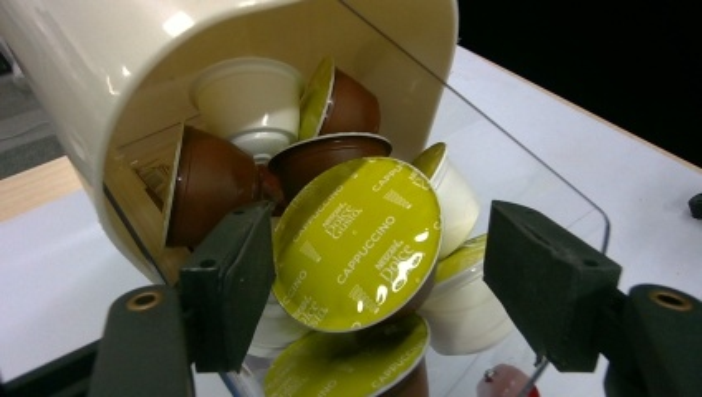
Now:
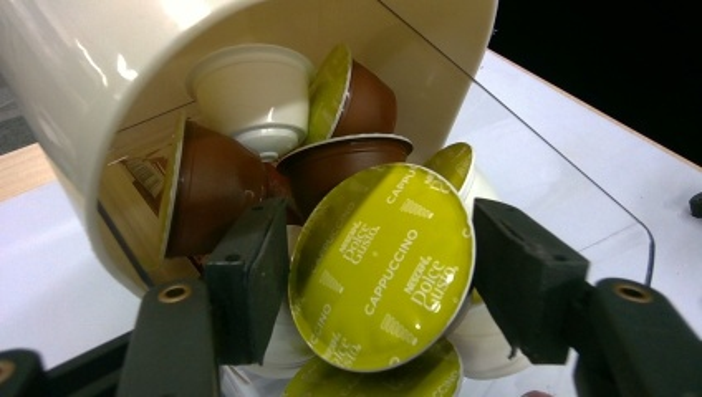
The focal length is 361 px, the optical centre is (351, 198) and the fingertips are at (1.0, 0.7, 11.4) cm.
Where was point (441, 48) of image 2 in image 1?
[416, 57]
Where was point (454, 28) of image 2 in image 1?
[425, 38]
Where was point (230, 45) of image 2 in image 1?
[228, 58]
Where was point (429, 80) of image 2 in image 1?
[412, 87]
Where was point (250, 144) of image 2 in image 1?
[245, 147]
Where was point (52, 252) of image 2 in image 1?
[73, 255]
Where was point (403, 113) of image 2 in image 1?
[386, 117]
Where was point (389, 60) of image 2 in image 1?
[373, 70]
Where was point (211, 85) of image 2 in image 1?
[210, 94]
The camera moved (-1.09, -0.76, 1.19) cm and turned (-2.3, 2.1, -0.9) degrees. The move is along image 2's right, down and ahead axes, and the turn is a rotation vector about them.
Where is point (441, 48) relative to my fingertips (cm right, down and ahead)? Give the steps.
Same point in image 1: (416, 57)
Lens distortion: small
Without the rotation = (416, 57) rotated by (2.3, -2.1, 0.9) degrees = (406, 42)
Shift in x = 406 − 441 = -35 px
Pixels from centre = 406 − 351 = 55 px
Depth = (focal length × move right − pixels from centre × move ahead) / shift = (361 × (-1.09) − 55 × 1.19) / (-35) = (-393.49 − 65.45) / (-35) = -458.94 / (-35) = 13.1 cm
Right of the camera = (x − centre x) × depth / focal length = (441 − 351) × 13.1 / 361 = 3.3 cm
Down from the camera = (y − centre y) × depth / focal length = (48 − 198) × 13.1 / 361 = -5.4 cm
From the fingertips = (right, down, depth) − fingertips = (3.3, -5.4, 13.1) − (1.0, 0.7, 11.4) = (2.3, -6.1, 1.7) cm
Between the fingers? no
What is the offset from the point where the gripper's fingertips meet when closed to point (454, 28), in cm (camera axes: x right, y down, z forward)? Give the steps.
Same point in image 1: (425, 38)
Lens distortion: small
Without the rotation = (425, 38) rotated by (2.3, -2.1, 0.9) degrees = (415, 23)
Shift in x = 415 − 454 = -39 px
Pixels from centre = 415 − 351 = 64 px
Depth = (focal length × move right − pixels from centre × move ahead) / shift = (361 × (-1.09) − 64 × 1.19) / (-39) = (-393.49 − 76.16) / (-39) = -469.65 / (-39) = 12.0 cm
Right of the camera = (x − centre x) × depth / focal length = (454 − 351) × 12.0 / 361 = 3.4 cm
Down from the camera = (y − centre y) × depth / focal length = (28 − 198) × 12.0 / 361 = -5.7 cm
From the fingertips = (right, down, depth) − fingertips = (3.4, -5.7, 12.0) − (1.0, 0.7, 11.4) = (2.4, -6.4, 0.6) cm
Between the fingers? no
